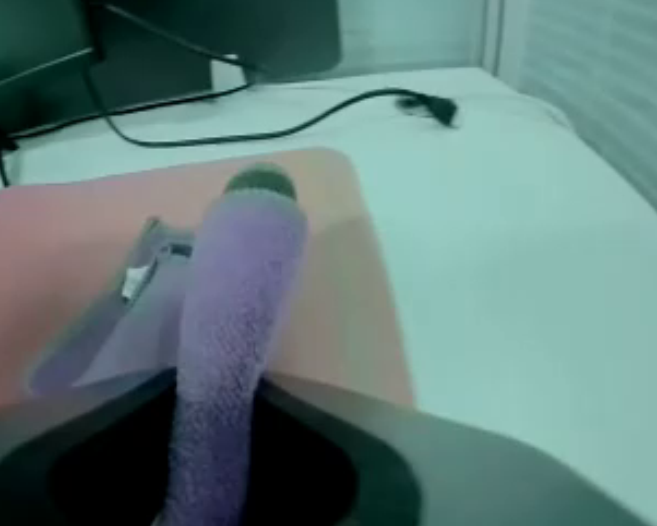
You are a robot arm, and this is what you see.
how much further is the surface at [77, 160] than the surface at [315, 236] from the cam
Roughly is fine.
Depth difference is 4 in.
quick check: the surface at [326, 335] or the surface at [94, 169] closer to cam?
It looks like the surface at [326, 335] is nearer.
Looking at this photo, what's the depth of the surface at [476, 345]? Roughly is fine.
Close to 7 in.
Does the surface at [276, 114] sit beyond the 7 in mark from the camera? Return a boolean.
true
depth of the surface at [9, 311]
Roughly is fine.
It's 7 in away.
